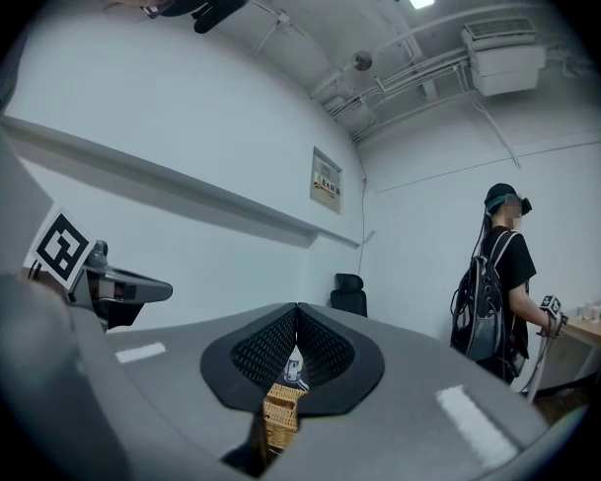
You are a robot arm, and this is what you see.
From the camera, how far is the point at (287, 224)? Answer in cm. Round it. Don't use digits. one hundred eleven centimetres
What depth would a depth sensor at the camera report for the point at (412, 232)? Answer in cm. Round it. Don't use digits. one hundred twenty-six centimetres
i need the depth for the point at (412, 234)
Answer in cm. Round it. Don't use digits. one hundred twenty-six centimetres
The point at (353, 141) is how far from the camera? Answer in cm. Round it. Don't use digits. one hundred eighty-one centimetres
What's the range from the camera to the point at (339, 253)? Answer in cm. Round it. Don't use digits. one hundred thirty-six centimetres
